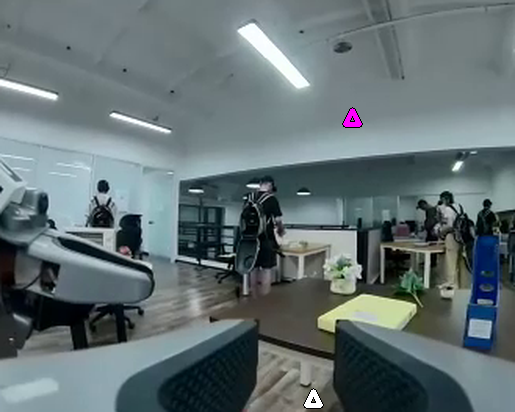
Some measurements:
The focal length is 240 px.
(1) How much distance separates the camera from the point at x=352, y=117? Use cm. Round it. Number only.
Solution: 342
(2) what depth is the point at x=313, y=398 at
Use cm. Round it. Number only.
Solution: 118
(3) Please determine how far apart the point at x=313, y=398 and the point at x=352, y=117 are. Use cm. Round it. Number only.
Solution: 363
